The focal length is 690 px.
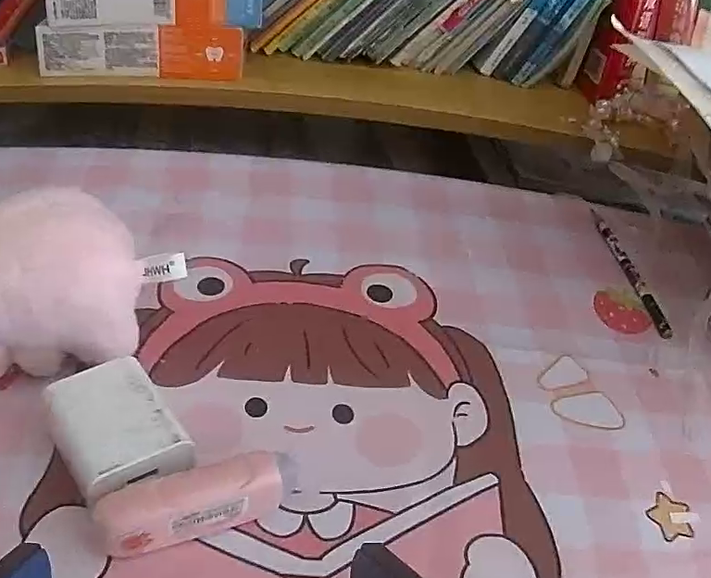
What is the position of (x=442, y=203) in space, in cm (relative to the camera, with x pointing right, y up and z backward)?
(5.7, 5.5, -44.2)

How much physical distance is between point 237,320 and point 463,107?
0.813 ft

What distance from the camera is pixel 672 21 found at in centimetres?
50.6

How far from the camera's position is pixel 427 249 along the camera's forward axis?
397 millimetres

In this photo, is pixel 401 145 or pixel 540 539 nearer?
pixel 540 539

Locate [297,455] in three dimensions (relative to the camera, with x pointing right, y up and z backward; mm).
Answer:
(-22, -66, -269)

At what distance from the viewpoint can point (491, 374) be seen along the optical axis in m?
0.324

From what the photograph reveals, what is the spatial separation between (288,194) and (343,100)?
8.8cm

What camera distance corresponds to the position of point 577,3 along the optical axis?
0.482 metres

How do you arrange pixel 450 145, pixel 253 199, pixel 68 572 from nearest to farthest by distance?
pixel 68 572, pixel 253 199, pixel 450 145

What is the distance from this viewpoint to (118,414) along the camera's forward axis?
0.238 m

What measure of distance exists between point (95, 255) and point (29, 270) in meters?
0.027

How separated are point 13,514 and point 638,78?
0.524 meters

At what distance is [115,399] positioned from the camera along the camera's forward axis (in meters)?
0.242

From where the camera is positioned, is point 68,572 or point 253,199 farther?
point 253,199

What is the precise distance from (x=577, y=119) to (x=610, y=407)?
25.8 cm

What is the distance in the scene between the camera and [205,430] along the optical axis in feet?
0.890

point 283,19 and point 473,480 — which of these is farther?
point 283,19

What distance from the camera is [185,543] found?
230mm

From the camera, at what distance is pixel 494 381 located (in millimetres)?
321

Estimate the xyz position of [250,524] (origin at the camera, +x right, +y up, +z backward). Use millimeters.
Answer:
(-37, -86, -240)

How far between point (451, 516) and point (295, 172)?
25.8 centimetres

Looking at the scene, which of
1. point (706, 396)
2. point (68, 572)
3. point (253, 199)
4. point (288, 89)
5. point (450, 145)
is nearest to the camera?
point (68, 572)
